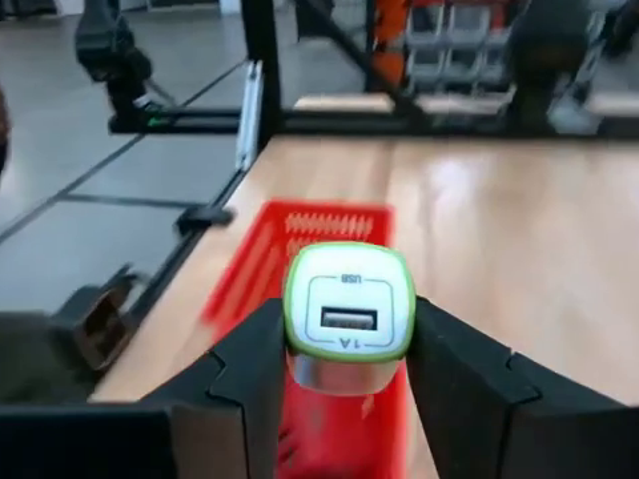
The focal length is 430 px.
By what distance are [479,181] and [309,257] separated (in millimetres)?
453

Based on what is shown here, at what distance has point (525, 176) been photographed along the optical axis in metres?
0.511

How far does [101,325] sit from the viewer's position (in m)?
0.295

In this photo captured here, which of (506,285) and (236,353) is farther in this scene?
(506,285)

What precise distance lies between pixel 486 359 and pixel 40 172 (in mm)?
2959

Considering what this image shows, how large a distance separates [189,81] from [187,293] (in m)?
3.254

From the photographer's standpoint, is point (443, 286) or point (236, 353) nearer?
point (236, 353)

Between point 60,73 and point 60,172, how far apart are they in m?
2.465

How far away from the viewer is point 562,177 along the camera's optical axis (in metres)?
0.503

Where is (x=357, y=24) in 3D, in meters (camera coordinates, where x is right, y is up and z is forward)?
(0.209, 1.201, 2.417)

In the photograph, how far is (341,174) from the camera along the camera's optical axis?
0.535 meters

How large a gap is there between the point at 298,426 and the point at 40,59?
5.904m

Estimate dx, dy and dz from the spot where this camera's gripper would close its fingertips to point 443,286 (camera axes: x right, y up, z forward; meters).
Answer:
(0.097, -0.020, 0.254)

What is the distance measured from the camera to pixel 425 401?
9.0 cm

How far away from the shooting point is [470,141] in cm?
59.3

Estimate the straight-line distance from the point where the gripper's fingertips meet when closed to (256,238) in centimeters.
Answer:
24.8

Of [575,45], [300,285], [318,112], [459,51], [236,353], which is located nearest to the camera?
[236,353]

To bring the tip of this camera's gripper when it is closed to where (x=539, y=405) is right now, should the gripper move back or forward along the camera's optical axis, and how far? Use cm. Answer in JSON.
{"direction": "back", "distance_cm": 5.2}

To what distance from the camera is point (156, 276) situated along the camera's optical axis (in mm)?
392

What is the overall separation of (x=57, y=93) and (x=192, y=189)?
2503 mm

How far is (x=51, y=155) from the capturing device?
2.685 metres

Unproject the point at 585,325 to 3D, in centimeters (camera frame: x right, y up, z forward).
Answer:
(19.6, -6.3, 32.4)

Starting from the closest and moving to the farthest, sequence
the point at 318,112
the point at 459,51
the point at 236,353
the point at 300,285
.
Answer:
the point at 236,353, the point at 300,285, the point at 318,112, the point at 459,51

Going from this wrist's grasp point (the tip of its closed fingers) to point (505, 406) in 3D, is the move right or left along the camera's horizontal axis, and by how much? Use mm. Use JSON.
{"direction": "right", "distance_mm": 20}

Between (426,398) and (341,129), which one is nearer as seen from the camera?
(426,398)

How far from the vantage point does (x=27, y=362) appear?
511 mm

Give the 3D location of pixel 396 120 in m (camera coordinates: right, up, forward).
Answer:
(0.109, 0.170, 0.622)
